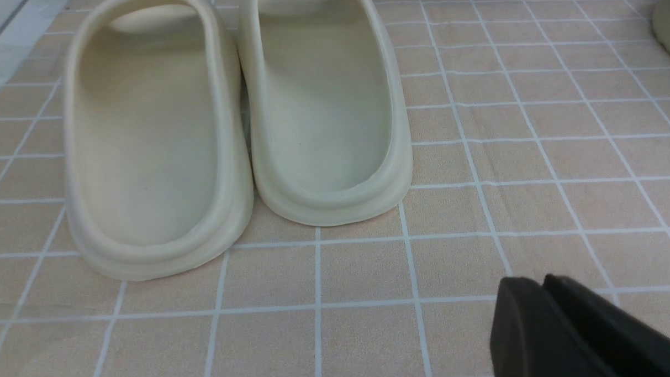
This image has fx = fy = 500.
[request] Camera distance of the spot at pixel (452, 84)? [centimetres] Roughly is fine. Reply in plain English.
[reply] That's 37 cm.
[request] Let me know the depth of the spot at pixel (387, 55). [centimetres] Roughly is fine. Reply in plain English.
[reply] Somewhere near 31 cm.
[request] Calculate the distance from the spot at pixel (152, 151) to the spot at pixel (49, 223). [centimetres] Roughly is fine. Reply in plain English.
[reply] About 7 cm apart.
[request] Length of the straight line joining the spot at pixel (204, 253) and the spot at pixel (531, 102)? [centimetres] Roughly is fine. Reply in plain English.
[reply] I'd say 25 cm.
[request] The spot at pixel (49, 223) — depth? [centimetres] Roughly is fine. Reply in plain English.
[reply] 28 cm or so.
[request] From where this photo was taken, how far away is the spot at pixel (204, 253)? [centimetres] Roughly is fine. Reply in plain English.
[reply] It's roughly 25 cm from the lens.
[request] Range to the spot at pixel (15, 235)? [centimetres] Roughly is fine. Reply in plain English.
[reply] Close to 28 cm.
